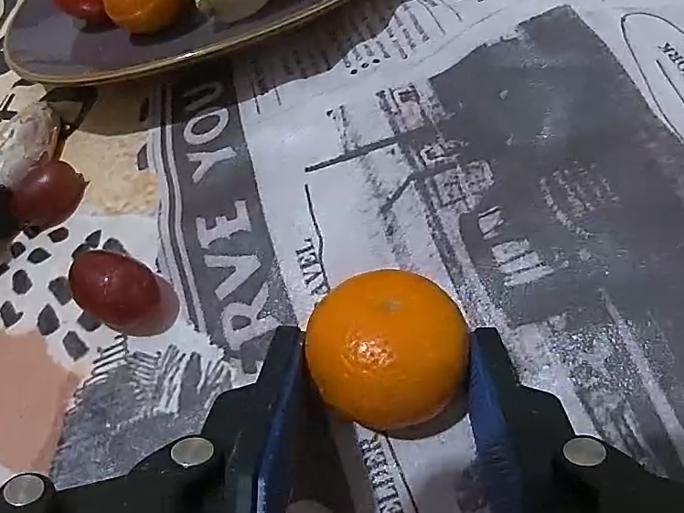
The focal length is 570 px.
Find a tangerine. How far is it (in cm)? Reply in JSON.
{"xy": [385, 339], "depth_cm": 10.4}
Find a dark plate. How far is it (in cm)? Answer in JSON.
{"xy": [49, 47], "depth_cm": 19.9}
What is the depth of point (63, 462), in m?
0.120
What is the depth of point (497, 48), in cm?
16.7
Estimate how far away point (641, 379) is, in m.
0.110
